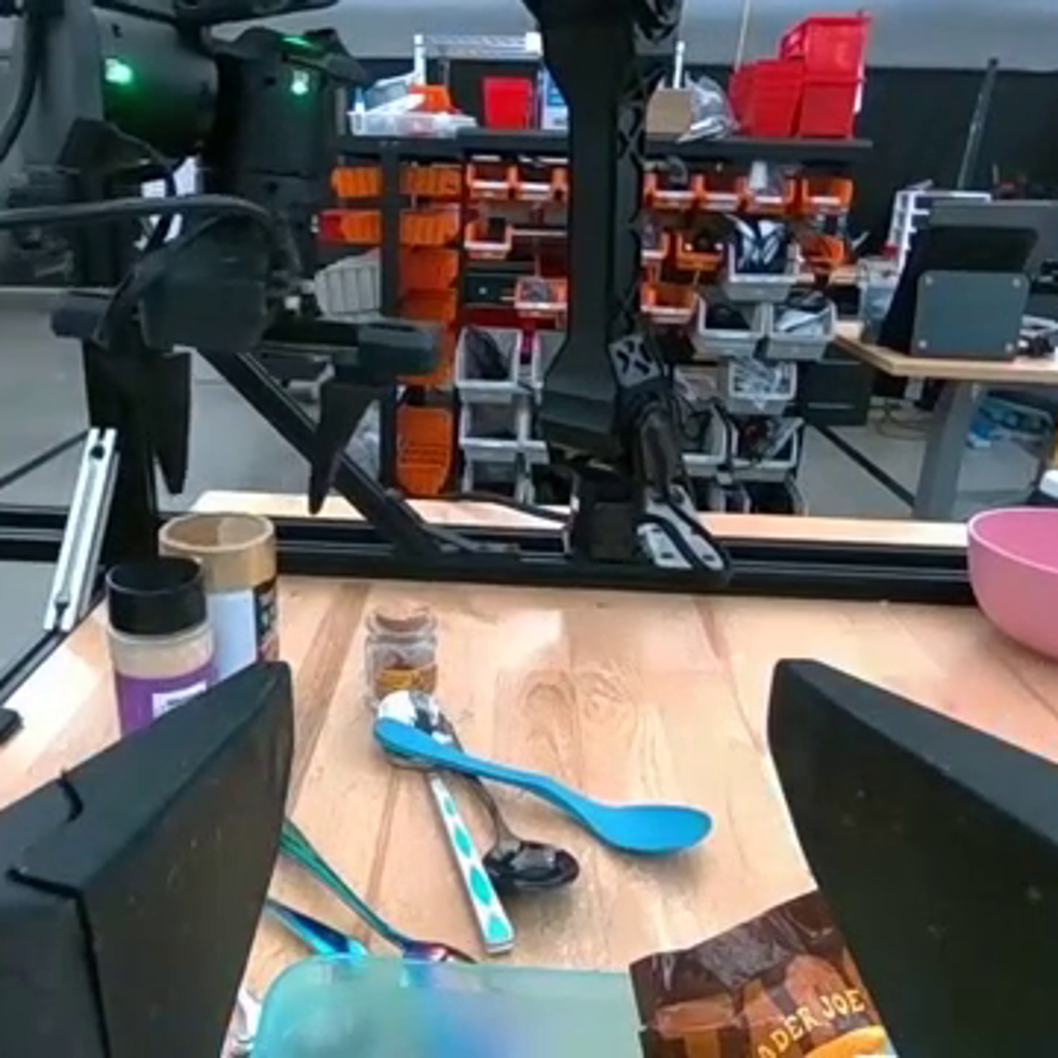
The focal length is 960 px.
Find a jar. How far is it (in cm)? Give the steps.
Position in the image: (404, 627)
Edges: (401, 609), (401, 689)
Size in pixels = 689 - 609 = 80 px
True size ~ 4.5 cm
Depth = focal length * true size / size in pixels = 960 * 4.5 / 80 = 54.0 cm
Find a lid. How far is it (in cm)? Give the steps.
Position in the image: (154, 586)
Edges: (107, 596), (204, 596)
Size in pixels = 204 - 107 = 97 px
True size ~ 4.2 cm
Depth = focal length * true size / size in pixels = 960 * 4.2 / 97 = 41.6 cm
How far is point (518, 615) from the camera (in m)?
0.664
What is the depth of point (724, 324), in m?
2.194
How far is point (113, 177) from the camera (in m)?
0.397
